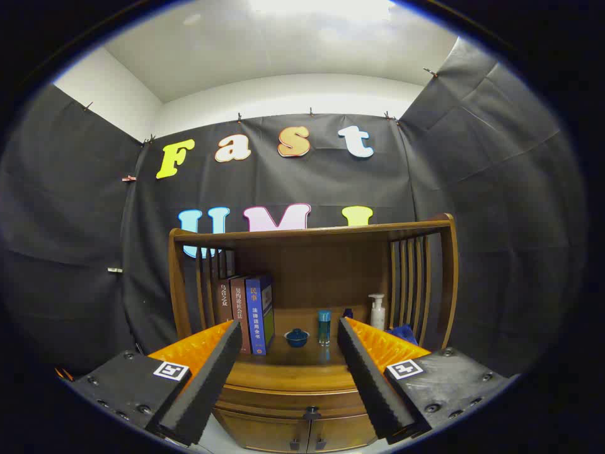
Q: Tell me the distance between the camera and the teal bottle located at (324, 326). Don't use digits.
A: Twenty-one inches.
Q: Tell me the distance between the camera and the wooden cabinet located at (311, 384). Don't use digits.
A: Twelve inches.
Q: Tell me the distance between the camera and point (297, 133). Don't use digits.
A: Forty-seven inches.
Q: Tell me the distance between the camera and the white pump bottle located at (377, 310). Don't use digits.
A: Twenty-one inches.
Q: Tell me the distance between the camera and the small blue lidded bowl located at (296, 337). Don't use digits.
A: Twenty inches.
